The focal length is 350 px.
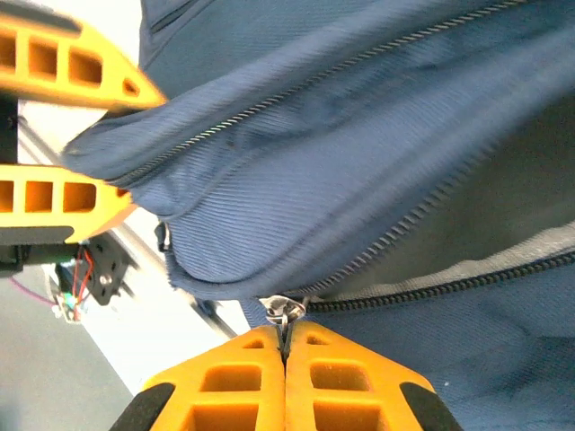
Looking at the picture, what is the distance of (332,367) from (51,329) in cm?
54.3

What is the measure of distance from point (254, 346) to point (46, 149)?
22.27 inches

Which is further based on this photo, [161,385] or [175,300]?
[175,300]

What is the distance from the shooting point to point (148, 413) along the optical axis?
0.180ft

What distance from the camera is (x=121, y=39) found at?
412 millimetres

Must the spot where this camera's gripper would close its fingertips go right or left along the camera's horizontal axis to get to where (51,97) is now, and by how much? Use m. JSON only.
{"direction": "left", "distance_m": 0.075}

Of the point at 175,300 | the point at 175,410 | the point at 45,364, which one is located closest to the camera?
the point at 175,410

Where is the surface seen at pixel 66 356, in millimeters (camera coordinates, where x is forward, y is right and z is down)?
(455, -291, 187)

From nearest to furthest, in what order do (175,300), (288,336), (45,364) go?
1. (288,336)
2. (175,300)
3. (45,364)

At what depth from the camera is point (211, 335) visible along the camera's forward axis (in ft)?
1.060

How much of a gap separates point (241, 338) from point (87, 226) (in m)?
0.068

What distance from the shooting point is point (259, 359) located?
0.072 metres

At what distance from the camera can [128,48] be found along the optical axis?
0.406 metres

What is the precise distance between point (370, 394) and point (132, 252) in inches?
14.90

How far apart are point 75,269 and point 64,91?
39.7 centimetres

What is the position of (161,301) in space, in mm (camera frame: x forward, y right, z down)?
(363, -133, 90)

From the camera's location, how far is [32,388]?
0.495 m

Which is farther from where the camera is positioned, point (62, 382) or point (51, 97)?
point (62, 382)

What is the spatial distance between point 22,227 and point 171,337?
278 millimetres

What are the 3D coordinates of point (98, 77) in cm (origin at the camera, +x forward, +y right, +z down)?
(11.0, -6.0, -4.3)

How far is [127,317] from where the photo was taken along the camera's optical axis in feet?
1.287

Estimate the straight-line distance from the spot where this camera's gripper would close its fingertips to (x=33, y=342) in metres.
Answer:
0.570

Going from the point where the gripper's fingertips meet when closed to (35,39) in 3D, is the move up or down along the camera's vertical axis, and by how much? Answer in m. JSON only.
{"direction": "up", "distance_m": 0.085}

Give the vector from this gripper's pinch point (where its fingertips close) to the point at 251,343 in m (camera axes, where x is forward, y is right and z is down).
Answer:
(-0.014, -0.010, -0.006)

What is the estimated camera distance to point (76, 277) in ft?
1.417

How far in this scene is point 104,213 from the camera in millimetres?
113

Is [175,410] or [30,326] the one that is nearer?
[175,410]
